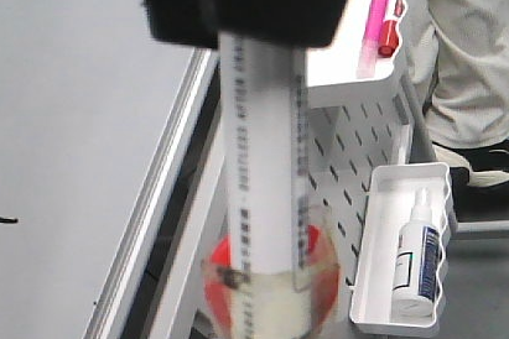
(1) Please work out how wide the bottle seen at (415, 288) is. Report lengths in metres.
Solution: 0.040
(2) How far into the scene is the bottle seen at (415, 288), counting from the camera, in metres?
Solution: 0.590
